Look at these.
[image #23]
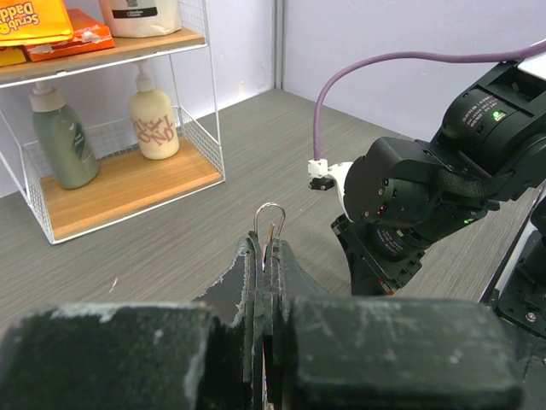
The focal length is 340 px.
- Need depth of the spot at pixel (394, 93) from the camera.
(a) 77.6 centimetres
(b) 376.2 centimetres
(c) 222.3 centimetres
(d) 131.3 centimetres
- (a) 77.6 centimetres
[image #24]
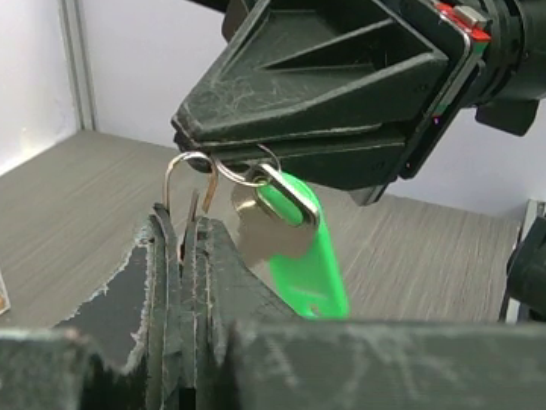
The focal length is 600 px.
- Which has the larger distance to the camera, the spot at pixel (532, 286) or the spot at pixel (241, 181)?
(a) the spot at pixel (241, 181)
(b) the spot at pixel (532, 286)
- (b) the spot at pixel (532, 286)
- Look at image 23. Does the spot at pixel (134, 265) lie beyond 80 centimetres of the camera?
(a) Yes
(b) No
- (b) No
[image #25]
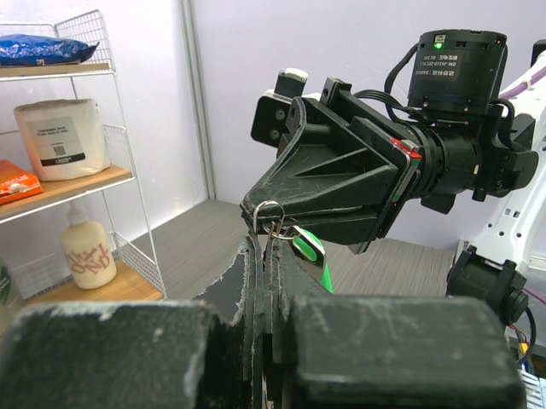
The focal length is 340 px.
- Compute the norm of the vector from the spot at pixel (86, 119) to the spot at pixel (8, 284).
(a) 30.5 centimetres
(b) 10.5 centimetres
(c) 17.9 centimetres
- (a) 30.5 centimetres
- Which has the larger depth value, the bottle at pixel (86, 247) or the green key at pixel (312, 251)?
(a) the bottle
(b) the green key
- (a) the bottle
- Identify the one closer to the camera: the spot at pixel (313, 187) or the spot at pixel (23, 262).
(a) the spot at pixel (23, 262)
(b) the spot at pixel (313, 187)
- (b) the spot at pixel (313, 187)
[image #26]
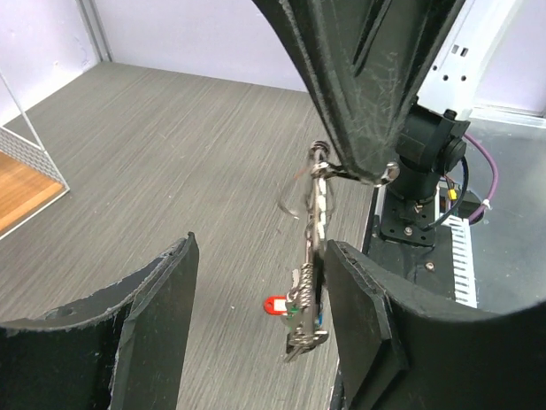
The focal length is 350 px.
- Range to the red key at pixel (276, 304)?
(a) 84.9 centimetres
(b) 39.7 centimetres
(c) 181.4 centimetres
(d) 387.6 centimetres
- (b) 39.7 centimetres
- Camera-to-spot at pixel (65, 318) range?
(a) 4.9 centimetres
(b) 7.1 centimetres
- (b) 7.1 centimetres
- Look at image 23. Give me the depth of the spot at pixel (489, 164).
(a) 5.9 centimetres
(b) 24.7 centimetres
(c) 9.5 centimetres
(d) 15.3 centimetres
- (b) 24.7 centimetres
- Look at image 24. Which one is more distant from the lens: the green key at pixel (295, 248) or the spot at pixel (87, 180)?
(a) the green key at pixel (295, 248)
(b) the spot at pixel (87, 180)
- (b) the spot at pixel (87, 180)
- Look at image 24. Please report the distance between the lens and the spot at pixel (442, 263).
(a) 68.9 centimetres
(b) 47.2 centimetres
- (a) 68.9 centimetres
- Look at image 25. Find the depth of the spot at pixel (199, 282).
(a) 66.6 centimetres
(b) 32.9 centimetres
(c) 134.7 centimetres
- (a) 66.6 centimetres
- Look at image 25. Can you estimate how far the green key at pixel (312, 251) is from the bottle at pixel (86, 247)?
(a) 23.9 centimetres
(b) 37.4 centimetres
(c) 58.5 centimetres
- (c) 58.5 centimetres
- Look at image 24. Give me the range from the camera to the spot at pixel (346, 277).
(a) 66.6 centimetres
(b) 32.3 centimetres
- (a) 66.6 centimetres
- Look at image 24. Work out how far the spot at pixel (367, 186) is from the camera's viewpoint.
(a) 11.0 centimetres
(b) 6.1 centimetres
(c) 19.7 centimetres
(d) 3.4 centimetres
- (c) 19.7 centimetres
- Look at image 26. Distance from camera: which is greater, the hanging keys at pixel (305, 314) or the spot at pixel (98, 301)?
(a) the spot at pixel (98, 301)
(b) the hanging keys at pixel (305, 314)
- (b) the hanging keys at pixel (305, 314)
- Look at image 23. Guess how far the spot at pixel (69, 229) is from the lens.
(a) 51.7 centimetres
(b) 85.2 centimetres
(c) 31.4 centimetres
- (a) 51.7 centimetres
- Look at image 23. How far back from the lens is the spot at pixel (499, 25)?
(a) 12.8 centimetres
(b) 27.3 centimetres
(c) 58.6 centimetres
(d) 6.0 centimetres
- (c) 58.6 centimetres
